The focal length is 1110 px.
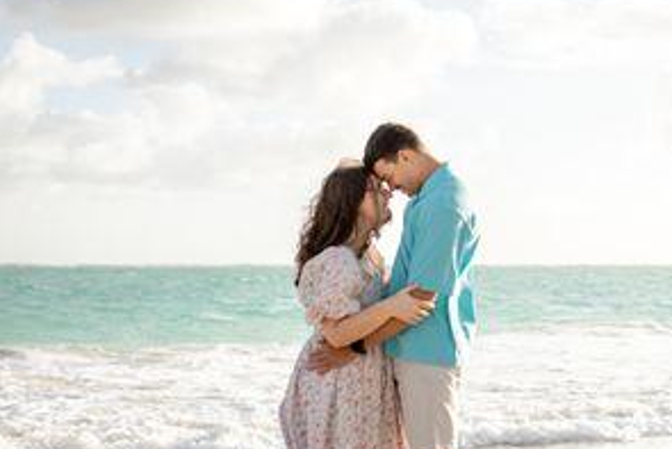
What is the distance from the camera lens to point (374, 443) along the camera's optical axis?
4371mm

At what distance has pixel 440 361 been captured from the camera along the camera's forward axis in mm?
4269

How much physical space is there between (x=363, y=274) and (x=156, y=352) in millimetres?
13801

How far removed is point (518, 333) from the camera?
846 inches

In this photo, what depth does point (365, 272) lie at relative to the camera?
14.3 ft

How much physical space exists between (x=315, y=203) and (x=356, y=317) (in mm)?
525

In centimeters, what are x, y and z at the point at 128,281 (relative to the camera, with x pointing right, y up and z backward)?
(-1060, -296, -5819)

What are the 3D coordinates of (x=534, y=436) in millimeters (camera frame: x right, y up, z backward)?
(1567, -1678, -8669)

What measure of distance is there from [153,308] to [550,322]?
36.7 ft

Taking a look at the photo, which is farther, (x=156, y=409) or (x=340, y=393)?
(x=156, y=409)

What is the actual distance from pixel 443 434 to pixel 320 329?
627 mm

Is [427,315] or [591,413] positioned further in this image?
[591,413]

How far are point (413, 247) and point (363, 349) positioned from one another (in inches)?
17.9

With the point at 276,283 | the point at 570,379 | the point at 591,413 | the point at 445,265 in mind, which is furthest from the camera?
the point at 276,283

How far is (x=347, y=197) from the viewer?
4368mm

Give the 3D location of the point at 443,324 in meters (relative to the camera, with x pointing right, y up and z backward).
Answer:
(0.41, -0.39, -4.27)

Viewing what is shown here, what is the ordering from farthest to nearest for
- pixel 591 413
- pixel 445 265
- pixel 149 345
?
pixel 149 345
pixel 591 413
pixel 445 265

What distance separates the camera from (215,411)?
10078 millimetres

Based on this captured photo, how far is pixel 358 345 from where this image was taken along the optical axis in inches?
171

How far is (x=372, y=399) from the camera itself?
4.38 m

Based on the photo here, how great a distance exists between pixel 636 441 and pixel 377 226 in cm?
504

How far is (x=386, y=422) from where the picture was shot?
14.5ft
